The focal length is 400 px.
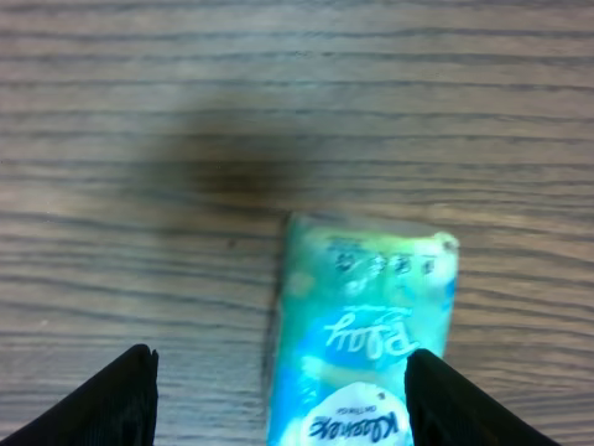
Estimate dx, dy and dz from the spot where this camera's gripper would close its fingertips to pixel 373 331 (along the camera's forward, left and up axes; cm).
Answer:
(2.4, -2.4, 0.3)

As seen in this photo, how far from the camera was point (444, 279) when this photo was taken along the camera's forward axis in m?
0.120

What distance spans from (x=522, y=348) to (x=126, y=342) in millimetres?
149

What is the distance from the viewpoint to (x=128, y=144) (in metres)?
0.128

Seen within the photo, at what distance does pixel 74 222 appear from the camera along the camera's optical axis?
130mm

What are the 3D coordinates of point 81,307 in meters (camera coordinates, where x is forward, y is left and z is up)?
(0.135, 0.073, -0.029)

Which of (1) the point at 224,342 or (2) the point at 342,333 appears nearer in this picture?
(2) the point at 342,333

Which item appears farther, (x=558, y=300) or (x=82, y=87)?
(x=558, y=300)

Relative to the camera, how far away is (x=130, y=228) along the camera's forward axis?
5.22 inches

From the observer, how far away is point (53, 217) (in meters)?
0.129

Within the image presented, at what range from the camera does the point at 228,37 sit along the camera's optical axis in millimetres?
126

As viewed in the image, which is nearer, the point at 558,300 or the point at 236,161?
the point at 236,161

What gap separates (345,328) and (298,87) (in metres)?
0.078

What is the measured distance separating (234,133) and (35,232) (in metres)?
0.073

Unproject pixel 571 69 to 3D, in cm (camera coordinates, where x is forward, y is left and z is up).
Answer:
(14.1, -9.6, 5.4)

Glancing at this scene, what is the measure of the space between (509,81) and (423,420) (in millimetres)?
116

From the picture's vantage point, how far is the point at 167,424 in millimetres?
146

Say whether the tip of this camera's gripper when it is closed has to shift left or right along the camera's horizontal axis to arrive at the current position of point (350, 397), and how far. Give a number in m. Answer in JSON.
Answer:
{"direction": "right", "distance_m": 0.018}

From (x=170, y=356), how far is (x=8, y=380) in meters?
0.056

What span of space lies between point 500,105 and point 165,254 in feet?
0.416

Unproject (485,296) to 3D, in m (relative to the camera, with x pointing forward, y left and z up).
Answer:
(0.152, -0.071, -0.028)

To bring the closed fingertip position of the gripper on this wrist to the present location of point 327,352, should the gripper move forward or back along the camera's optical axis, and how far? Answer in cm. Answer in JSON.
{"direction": "forward", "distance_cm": 2.2}

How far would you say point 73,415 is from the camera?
6.3 cm

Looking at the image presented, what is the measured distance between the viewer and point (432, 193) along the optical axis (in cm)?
14.2

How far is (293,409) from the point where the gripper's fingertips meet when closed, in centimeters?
3.3
